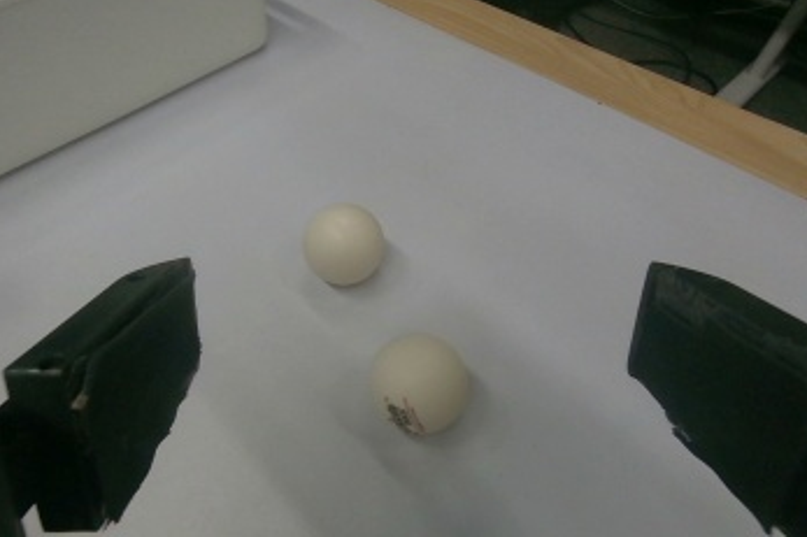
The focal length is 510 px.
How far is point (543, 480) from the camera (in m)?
0.199
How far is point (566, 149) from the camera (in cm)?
31.9
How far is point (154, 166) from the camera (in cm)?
31.4
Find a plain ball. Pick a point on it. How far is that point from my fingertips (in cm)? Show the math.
Where the fingertips would meet: pixel (401, 286), depth ≈ 11.2 cm
Plain ball: pixel (343, 235), depth ≈ 23.1 cm
Ahead = object depth - fingertip depth = 23.1 - 11.2 = 11.9 cm
Right of the fingertips ≈ -1.7 cm
Down from the fingertips ≈ -1.6 cm
Total distance = √(ahead² + right² + down²) = √(11.9² + (-1.7)² + (-1.6)²) = 12.1 cm
